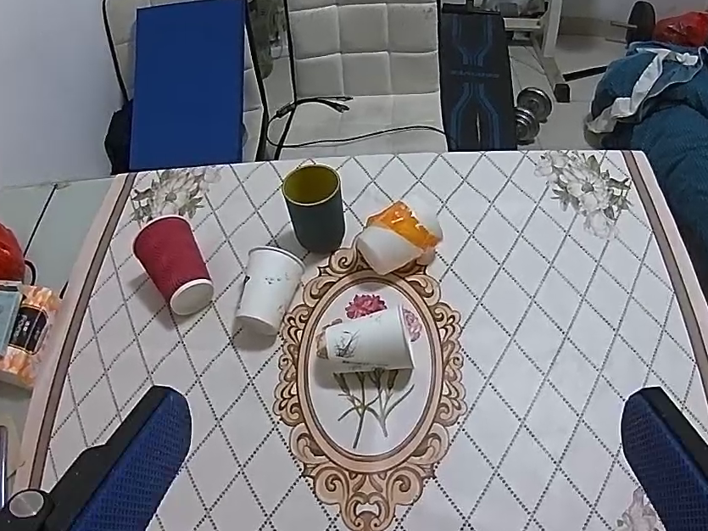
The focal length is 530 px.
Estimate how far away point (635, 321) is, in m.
0.64
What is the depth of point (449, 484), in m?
0.51
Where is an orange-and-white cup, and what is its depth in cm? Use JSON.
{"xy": [400, 232], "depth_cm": 64.6}
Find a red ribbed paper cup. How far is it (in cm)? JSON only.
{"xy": [174, 263], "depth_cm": 61.7}
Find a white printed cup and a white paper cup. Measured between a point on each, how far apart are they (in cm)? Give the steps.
White printed cup: at (370, 341), depth ≈ 55.7 cm
White paper cup: at (265, 289), depth ≈ 60.4 cm
Gap in the image plane ≈ 13.6 cm
Depth gap = 60.4 - 55.7 = 4.7 cm
Total distance = sqrt(gap in the image plane^2 + depth gap^2) = sqrt(13.6^2 + 4.7^2) = 14.4 cm
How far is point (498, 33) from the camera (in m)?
2.12
